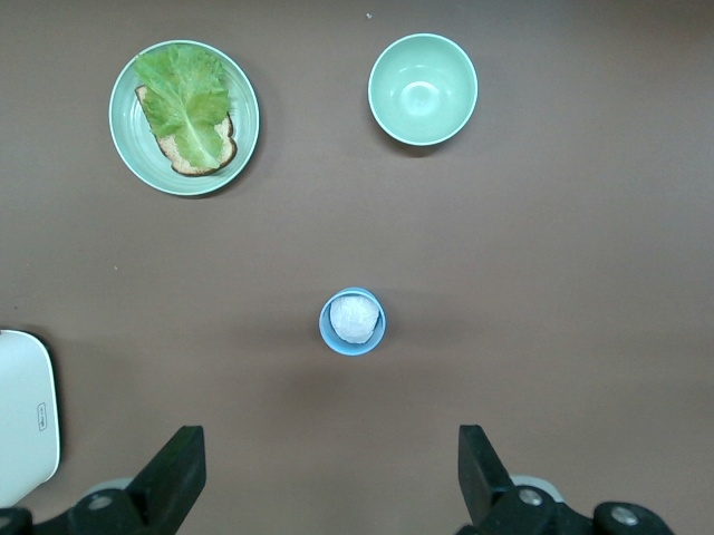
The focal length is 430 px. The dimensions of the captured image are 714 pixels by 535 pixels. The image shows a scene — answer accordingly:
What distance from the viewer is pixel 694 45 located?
56.9cm

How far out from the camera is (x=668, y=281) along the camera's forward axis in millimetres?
607

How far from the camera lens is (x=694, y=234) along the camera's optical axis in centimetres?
59.8

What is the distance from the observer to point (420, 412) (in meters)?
0.633

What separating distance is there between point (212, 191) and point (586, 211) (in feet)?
1.705

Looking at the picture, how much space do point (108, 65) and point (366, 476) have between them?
0.688m

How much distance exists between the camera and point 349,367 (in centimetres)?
62.7

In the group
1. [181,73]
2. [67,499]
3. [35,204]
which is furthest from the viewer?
[67,499]

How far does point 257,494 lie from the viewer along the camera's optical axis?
0.651m

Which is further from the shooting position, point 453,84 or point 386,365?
point 386,365

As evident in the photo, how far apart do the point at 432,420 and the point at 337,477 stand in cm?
16.7

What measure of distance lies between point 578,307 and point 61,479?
812 millimetres

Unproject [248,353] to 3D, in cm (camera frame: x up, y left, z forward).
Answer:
(-11.9, 16.3, 62.6)

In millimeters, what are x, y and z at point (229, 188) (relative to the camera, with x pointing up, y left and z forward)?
(116, 182, 599)

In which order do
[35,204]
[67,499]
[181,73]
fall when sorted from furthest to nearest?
[67,499], [35,204], [181,73]

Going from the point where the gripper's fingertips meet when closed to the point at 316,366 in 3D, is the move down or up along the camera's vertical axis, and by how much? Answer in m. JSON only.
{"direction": "down", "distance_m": 0.074}

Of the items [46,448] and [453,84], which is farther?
[46,448]

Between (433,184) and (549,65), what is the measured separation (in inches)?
8.66

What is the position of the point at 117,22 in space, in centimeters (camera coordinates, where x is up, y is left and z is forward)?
(33.5, 32.6, 57.6)

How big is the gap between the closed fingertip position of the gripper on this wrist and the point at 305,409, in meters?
0.496

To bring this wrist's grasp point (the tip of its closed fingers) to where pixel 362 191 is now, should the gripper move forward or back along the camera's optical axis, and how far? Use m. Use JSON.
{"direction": "forward", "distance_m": 0.433}

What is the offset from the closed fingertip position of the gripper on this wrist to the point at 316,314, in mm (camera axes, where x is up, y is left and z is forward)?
(1, 53, 454)

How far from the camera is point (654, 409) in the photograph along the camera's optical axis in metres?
0.629

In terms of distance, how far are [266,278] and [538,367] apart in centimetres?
41.2

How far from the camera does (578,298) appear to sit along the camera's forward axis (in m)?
0.611

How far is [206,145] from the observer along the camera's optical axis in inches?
21.81
